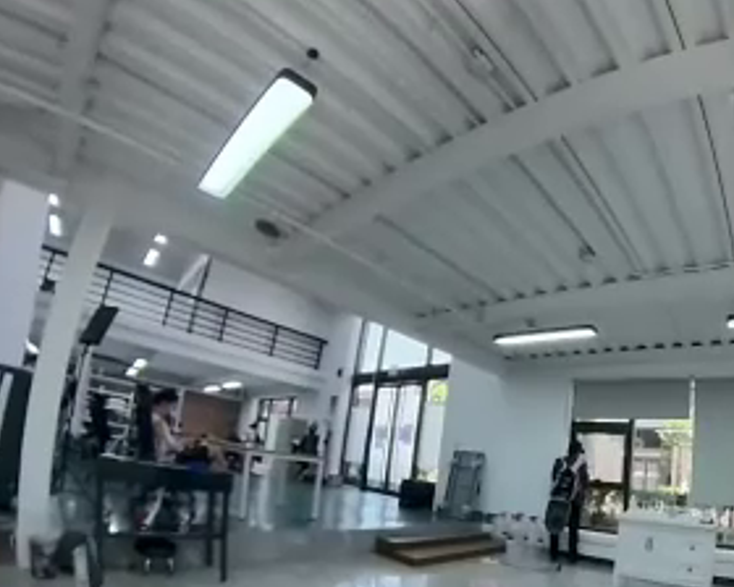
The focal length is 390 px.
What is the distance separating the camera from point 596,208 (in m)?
2.386

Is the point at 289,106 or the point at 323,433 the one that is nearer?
the point at 289,106

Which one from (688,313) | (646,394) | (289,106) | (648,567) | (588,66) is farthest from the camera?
(646,394)

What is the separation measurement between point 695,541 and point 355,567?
3444 mm

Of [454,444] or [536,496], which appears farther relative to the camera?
[454,444]

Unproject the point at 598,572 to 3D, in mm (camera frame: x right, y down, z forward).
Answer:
(2590, 3279, 3321)

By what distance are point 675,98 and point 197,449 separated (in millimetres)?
4553

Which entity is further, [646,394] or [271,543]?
[646,394]

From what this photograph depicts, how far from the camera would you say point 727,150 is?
1.574 metres

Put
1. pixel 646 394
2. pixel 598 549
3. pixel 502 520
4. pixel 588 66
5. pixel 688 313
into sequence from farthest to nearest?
pixel 502 520
pixel 646 394
pixel 598 549
pixel 688 313
pixel 588 66

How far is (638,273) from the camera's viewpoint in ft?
9.376

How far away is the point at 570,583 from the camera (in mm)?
2975

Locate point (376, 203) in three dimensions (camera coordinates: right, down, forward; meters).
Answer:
(0.048, -0.604, 2.809)

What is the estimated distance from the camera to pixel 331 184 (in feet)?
9.940

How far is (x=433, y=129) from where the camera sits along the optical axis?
2288 mm

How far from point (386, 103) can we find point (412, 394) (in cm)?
470.8

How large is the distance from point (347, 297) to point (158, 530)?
2.822 meters

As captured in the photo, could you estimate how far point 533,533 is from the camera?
4.340 meters

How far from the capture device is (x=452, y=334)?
17.179 feet

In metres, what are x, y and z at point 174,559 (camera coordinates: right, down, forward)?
(-1.811, 2.059, 2.966)

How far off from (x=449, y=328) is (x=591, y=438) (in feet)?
8.285

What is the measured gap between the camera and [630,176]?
80.77 inches

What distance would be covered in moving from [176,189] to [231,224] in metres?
0.576
